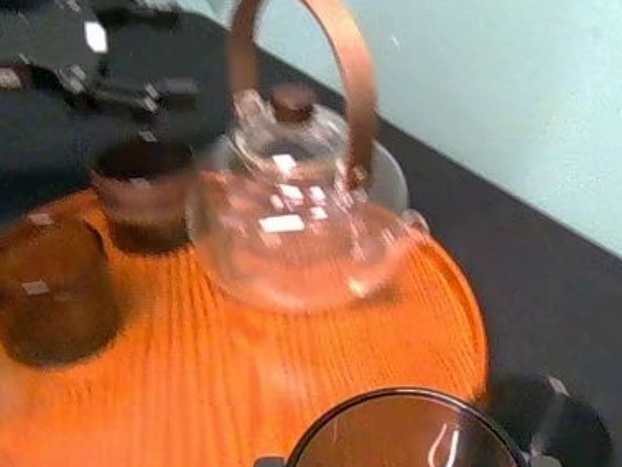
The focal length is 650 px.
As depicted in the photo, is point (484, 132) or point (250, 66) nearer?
point (250, 66)

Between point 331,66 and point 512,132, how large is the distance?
25.7 centimetres

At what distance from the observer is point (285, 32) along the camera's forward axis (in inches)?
30.33

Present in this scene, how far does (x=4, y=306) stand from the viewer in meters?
0.348

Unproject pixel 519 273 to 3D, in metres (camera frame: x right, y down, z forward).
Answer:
(0.146, 0.028, 0.441)

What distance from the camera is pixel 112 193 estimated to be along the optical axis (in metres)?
0.431

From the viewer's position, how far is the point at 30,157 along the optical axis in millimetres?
591

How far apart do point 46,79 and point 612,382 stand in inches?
15.16

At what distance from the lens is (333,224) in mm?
372

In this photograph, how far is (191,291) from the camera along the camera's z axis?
0.430 metres

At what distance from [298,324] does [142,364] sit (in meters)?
0.093

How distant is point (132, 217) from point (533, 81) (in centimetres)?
30.6

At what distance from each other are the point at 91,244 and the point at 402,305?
0.191 metres

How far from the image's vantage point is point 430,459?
7.50 inches

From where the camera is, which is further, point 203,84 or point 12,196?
point 203,84

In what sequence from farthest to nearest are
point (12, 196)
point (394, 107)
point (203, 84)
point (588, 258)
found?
point (203, 84) → point (394, 107) → point (12, 196) → point (588, 258)

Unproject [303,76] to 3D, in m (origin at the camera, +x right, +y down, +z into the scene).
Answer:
(-0.006, -0.175, 0.745)

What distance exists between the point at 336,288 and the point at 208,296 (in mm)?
91

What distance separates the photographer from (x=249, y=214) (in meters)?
0.386

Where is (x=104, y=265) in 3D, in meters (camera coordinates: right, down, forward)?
(-0.113, 0.019, 0.373)

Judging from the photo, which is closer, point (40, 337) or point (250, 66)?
point (40, 337)

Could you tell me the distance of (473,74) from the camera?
537 mm

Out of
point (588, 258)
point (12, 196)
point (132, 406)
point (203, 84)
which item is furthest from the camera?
point (203, 84)
